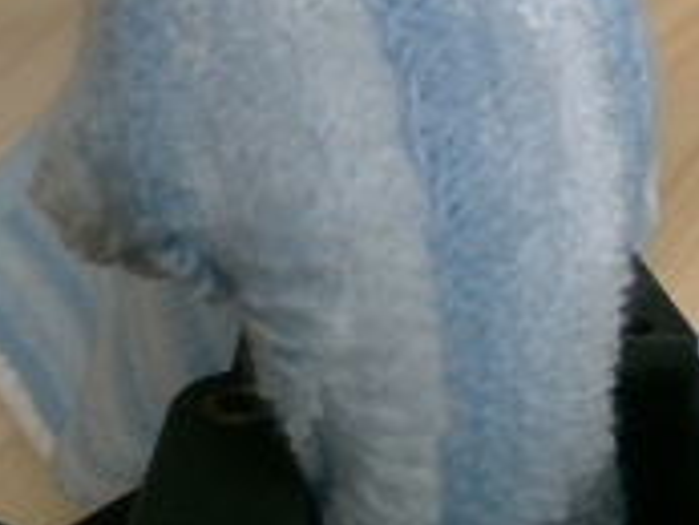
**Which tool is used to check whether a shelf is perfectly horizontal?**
A spirit level is used to check that a shelf is horizontal.

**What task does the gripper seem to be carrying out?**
It seems to be picking up or handling a piece of fabric, perhaps to fold or move it.

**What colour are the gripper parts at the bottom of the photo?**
The gripper parts are black.

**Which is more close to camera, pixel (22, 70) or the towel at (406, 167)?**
towel at (406, 167)

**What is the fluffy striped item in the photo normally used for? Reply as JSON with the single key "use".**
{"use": "drying or wiping things"}

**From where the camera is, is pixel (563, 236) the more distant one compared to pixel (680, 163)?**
no

